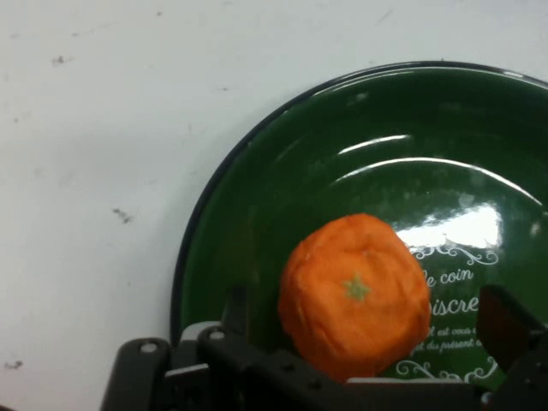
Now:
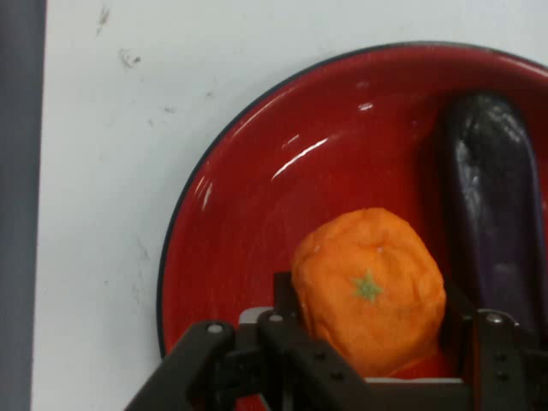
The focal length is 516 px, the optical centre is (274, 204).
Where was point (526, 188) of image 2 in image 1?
out of view
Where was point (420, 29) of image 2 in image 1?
out of view
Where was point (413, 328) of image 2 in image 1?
moved
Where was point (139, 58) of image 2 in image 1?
out of view
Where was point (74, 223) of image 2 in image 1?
out of view
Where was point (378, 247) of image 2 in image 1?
moved
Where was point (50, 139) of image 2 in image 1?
out of view
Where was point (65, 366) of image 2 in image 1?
out of view
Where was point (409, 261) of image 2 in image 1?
moved
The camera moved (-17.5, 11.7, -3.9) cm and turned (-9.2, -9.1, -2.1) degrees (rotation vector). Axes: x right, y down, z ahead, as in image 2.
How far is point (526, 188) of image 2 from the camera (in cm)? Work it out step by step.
Match in image 1: out of view, so can't triangulate
Depth by eye ≈ 23.9 cm
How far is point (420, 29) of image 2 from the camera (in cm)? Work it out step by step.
Match in image 1: out of view, so can't triangulate
Depth by eye ≈ 29.8 cm
